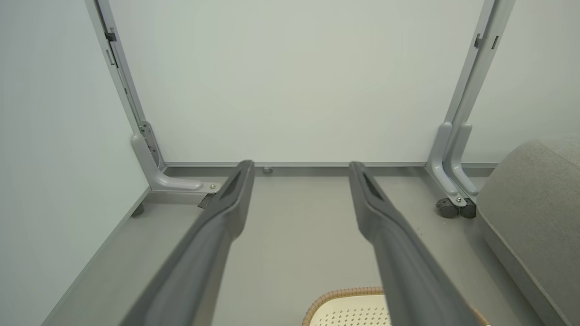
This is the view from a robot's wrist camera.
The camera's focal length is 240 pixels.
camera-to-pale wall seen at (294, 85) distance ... 27.0 in.
